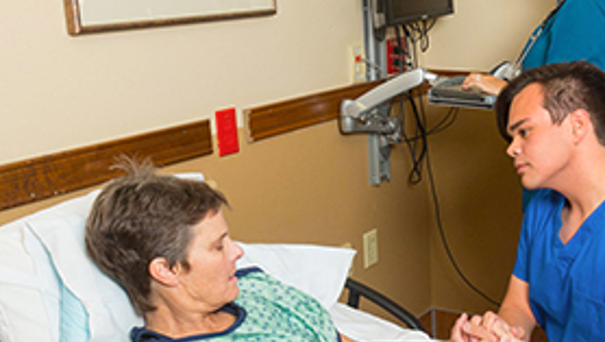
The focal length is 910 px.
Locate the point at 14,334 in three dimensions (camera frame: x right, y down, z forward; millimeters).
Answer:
(-489, 279, 1607)

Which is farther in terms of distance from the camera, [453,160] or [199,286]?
[453,160]

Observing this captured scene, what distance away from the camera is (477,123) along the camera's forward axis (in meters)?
3.06

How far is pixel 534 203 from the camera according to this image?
1.83 m

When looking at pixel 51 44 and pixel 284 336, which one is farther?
pixel 51 44

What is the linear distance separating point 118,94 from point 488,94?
3.09ft

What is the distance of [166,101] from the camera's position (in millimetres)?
2215

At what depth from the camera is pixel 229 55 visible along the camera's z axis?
2372 mm

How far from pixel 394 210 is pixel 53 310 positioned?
1.64 m

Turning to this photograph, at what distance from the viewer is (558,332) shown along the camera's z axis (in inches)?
71.9

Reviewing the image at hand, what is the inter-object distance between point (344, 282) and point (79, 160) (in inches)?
24.6

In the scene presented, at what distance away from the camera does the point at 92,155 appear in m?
2.03

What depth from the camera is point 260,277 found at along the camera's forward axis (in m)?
1.76

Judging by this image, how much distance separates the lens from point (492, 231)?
3.13 metres

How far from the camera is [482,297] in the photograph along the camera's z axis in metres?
3.22

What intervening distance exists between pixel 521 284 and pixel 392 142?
1124 mm

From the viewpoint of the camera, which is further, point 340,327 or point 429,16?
point 429,16

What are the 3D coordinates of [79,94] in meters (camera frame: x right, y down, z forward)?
(-0.47, -0.16, 2.01)

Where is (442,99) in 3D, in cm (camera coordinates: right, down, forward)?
(39, -20, 250)

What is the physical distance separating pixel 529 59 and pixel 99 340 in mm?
1409

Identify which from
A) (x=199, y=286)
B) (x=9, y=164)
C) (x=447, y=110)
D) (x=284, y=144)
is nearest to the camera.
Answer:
(x=199, y=286)

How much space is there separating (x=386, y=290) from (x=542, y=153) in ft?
4.84

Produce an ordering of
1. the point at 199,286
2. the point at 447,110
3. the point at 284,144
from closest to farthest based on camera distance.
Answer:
the point at 199,286 → the point at 284,144 → the point at 447,110
